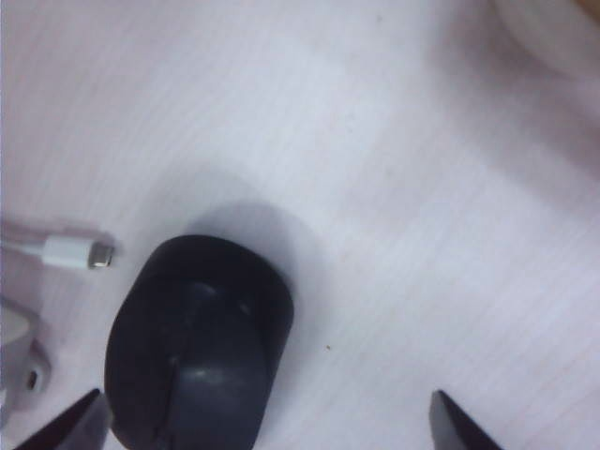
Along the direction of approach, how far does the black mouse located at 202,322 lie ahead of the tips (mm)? 41mm.
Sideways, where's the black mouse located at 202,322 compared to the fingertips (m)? Left by 0.025m.
